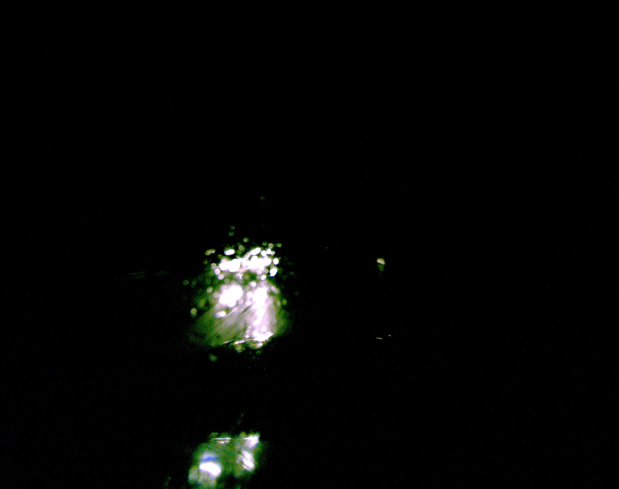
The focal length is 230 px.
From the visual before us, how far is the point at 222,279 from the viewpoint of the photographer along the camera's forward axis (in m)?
10.9

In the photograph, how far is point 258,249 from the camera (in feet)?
41.6

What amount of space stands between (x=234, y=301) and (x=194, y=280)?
511 cm

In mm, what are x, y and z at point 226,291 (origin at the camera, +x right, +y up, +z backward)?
(-3068, -1673, -8142)

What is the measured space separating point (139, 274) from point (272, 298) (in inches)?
201

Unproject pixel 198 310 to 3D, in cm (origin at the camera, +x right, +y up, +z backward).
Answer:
(-288, -165, -579)

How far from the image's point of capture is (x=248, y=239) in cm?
1268

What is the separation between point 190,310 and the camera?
5.55 metres

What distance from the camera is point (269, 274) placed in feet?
41.6

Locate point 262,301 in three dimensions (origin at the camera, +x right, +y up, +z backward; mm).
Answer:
(-1429, -1615, -6496)

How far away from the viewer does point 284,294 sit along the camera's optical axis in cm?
725

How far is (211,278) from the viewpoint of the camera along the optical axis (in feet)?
38.3

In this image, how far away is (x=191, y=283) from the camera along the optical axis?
10.1 metres

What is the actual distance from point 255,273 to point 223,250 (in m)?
42.7

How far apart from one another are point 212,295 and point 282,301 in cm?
257

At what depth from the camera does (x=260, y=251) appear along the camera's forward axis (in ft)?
41.5

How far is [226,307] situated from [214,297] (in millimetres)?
1411
